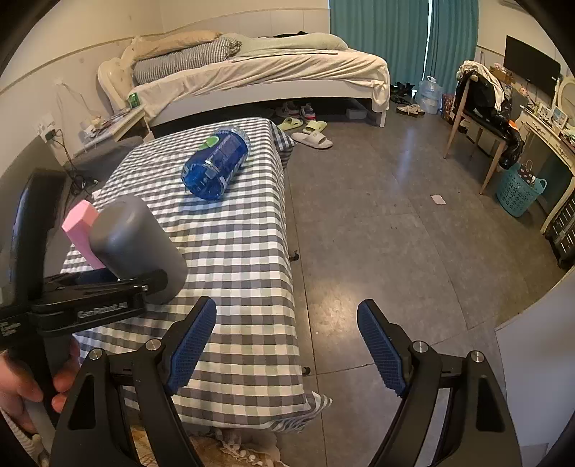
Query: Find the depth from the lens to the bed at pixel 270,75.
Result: Estimated at 122.0 centimeters.
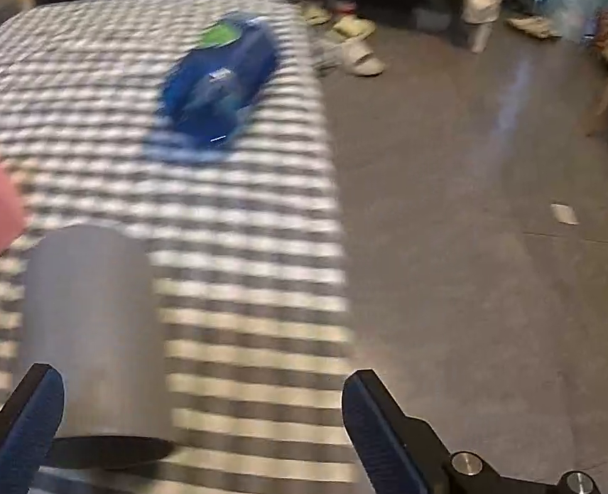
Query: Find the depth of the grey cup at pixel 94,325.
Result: Estimated at 15.6 centimeters.
